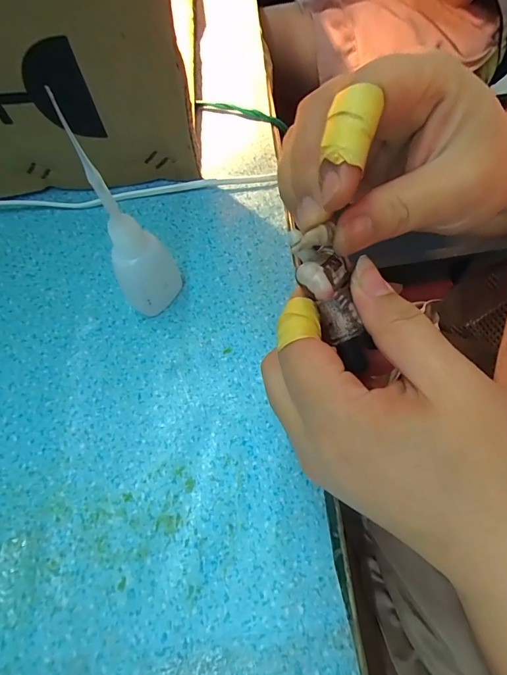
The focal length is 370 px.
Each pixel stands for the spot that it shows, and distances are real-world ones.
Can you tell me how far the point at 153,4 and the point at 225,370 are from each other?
7.35 inches

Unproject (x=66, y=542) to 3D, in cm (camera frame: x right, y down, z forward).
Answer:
(-8.7, 9.6, 17.5)

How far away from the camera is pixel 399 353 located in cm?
13.5

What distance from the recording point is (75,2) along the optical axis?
0.178 metres

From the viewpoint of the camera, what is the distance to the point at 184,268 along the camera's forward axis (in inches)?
9.61

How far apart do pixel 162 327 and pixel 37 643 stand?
15.6 cm

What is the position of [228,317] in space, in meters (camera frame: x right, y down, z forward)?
(-0.015, -0.012, 0.227)

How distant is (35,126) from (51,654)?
27.6 cm

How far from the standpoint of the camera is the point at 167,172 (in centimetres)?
27.4

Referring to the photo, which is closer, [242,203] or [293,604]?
[293,604]

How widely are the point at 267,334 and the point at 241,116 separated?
204mm

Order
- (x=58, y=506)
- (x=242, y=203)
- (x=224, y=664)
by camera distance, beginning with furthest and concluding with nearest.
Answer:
(x=242, y=203), (x=58, y=506), (x=224, y=664)

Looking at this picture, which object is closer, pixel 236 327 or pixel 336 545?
pixel 336 545

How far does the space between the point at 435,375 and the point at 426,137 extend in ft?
0.305

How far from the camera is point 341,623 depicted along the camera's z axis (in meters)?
0.157

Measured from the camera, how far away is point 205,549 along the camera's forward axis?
0.171 metres

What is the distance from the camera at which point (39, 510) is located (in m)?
0.182

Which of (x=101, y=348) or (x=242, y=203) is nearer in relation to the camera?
(x=101, y=348)

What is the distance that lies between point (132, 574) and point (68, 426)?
8.1 centimetres

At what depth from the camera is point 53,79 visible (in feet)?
0.672

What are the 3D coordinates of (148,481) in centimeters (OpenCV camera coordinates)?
(-5.2, 7.2, 18.6)

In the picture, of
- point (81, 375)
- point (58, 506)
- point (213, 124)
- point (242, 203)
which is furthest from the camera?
point (213, 124)

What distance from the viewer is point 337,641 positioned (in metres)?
0.154
